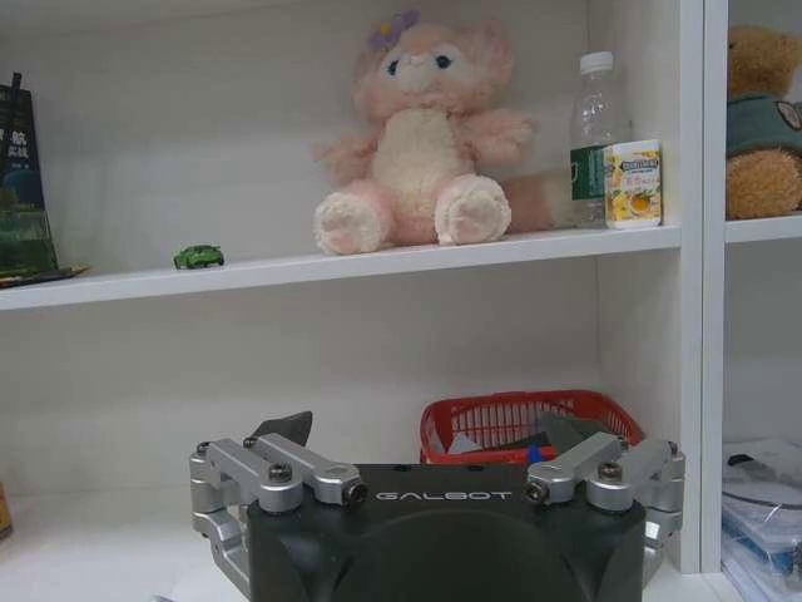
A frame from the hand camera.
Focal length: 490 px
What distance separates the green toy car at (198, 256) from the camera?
0.530 meters

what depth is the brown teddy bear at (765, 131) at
0.511 meters

